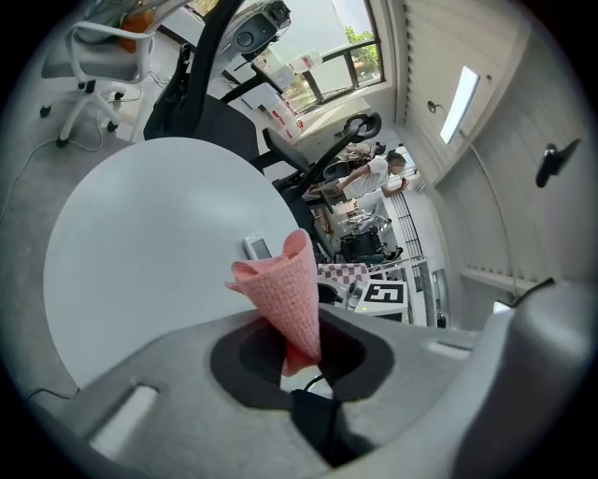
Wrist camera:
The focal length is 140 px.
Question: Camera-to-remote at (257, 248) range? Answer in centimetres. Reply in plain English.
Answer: The remote at (257, 248) sits 25.2 cm from the camera.

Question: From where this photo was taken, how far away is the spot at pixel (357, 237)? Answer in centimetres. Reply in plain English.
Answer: The spot at pixel (357, 237) appears at a camera distance of 268.3 cm.

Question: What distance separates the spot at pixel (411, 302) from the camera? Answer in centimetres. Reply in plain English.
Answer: From the lens, the spot at pixel (411, 302) is about 203.4 cm away.

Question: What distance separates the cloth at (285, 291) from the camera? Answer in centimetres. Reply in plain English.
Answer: The range from the camera to the cloth at (285, 291) is 6.7 cm.

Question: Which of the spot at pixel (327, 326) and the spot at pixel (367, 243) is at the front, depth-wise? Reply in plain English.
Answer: Comparing the spot at pixel (327, 326) and the spot at pixel (367, 243), the smaller distance from the camera belongs to the spot at pixel (327, 326).

